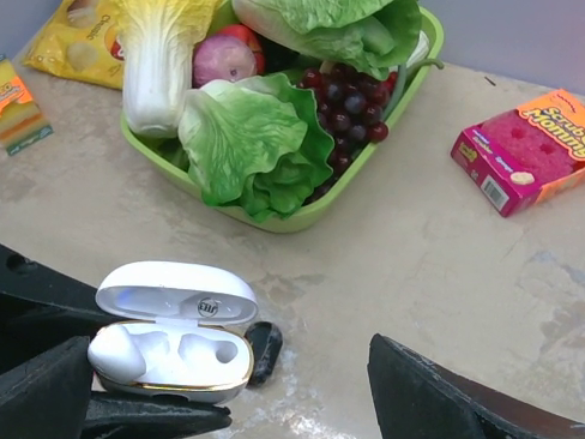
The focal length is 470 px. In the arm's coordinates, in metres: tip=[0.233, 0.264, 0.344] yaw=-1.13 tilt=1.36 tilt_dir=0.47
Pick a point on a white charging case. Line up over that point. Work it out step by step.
White charging case: at (173, 348)
Where the gripper would land: (234, 357)
Gap right in the image ≈ -0.020 m
Gap up in the image ≈ 0.002 m
Image right, in the arm's axes = (cos(yaw), sin(yaw)) = (cos(-1.13), sin(-1.13)) = (0.427, -0.904)
Image up, in the arm's axes = (-sin(yaw), cos(yaw)) = (0.904, 0.427)
Move = gap right * image right + gap up * image up = -0.020 * (0.427, -0.904) + 0.002 * (0.904, 0.427) = (-0.007, 0.019) m
New position = tip + move = (0.233, 0.264) + (-0.007, 0.019) = (0.226, 0.283) m
Length of the move = sqrt((-0.007)^2 + 0.019^2) = 0.02025 m
Lined up to begin with (within 0.02 m)? 0.02025 >= 0.02, so no
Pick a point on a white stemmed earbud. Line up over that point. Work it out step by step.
White stemmed earbud: at (114, 355)
Where the gripper would land: (234, 357)
Gap right in the image ≈ -0.036 m
Gap up in the image ≈ -0.003 m
Image right, in the arm's axes = (cos(yaw), sin(yaw)) = (cos(-1.13), sin(-1.13)) = (0.427, -0.904)
Image up, in the arm's axes = (-sin(yaw), cos(yaw)) = (0.904, 0.427)
Move = gap right * image right + gap up * image up = -0.036 * (0.427, -0.904) + (-0.003) * (0.904, 0.427) = (-0.018, 0.031) m
New position = tip + move = (0.233, 0.264) + (-0.018, 0.031) = (0.215, 0.295) m
Length of the move = sqrt((-0.018)^2 + 0.031^2) = 0.036 m
Lined up to begin with (within 0.02 m)? 0.036 >= 0.02, so no
